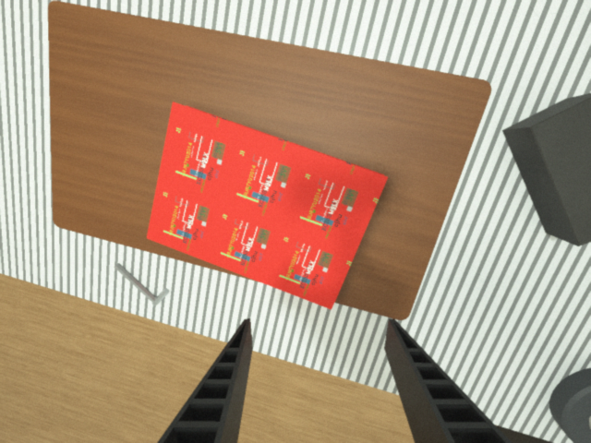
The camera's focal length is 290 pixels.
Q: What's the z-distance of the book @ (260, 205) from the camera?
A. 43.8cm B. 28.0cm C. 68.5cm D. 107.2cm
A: B
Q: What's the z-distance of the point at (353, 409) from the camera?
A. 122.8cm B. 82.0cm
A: A
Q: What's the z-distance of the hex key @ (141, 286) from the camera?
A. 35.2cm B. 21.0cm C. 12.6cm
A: A
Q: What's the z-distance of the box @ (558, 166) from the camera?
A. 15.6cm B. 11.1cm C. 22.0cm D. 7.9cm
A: C
